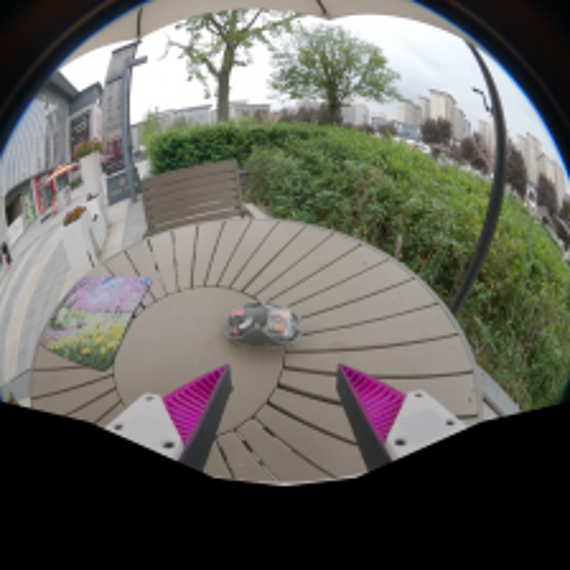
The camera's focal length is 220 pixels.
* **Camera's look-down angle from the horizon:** 40 degrees
